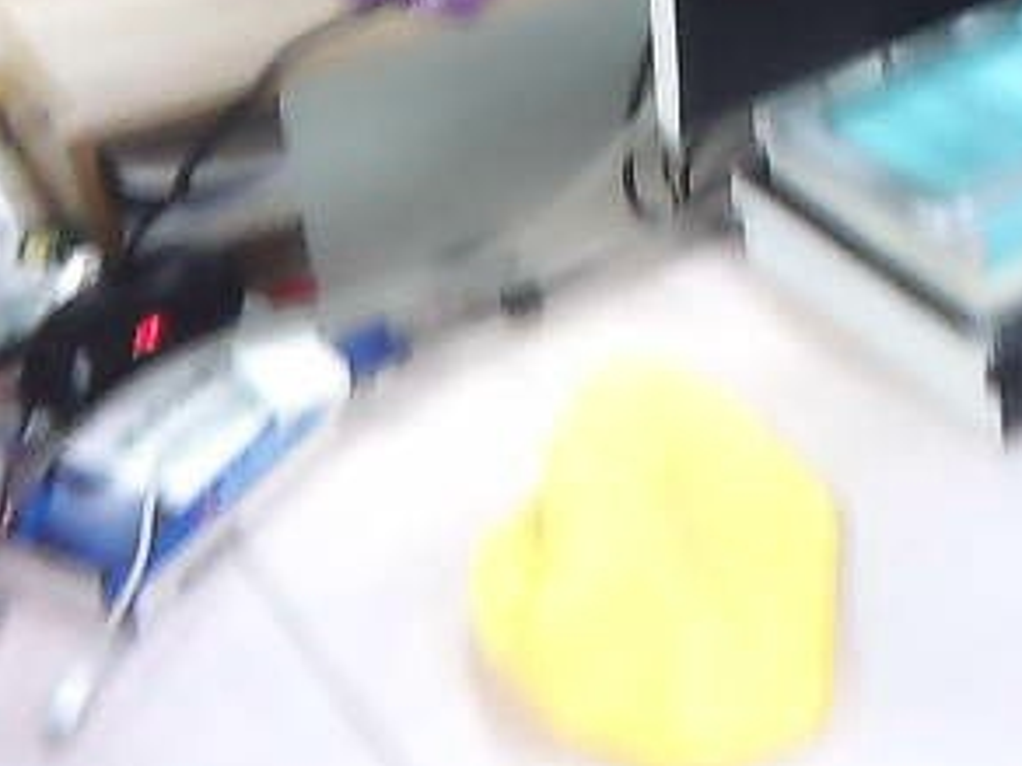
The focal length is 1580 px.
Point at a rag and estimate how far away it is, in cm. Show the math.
Position in the image: (663, 582)
Edges: (530, 497), (834, 690)
Apparent span = √((834 - 530)² + (690 - 497)²) = 360 px
Real span ≈ 15.7 cm
Depth = focal length × real span / apparent span = 1580 × 15.7 / 360 = 68.9 cm
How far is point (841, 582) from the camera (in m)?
0.713
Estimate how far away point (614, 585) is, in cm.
64.9
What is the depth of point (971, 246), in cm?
77.6
